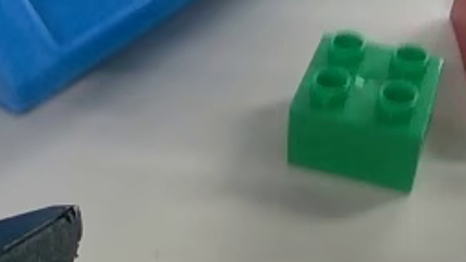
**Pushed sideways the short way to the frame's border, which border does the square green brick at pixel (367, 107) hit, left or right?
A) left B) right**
B) right

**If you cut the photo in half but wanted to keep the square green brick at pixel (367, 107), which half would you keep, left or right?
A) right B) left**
A) right

